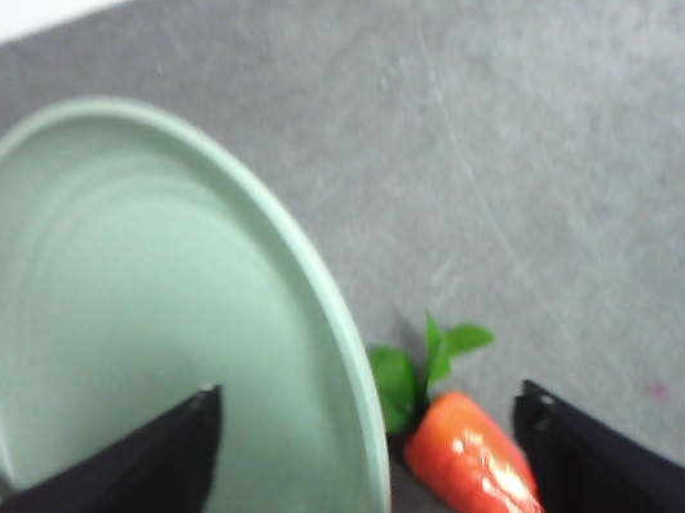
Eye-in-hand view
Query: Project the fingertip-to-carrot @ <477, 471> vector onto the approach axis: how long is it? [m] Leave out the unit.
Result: 0.088
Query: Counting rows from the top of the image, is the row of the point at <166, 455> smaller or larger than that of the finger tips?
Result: larger
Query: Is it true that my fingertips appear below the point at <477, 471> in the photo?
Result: no
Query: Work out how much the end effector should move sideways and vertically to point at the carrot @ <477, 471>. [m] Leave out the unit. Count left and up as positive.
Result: -0.045, -0.088
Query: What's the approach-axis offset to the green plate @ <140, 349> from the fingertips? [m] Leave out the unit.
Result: 0.060
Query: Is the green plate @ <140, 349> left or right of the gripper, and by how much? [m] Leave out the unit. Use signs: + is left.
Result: 0.076
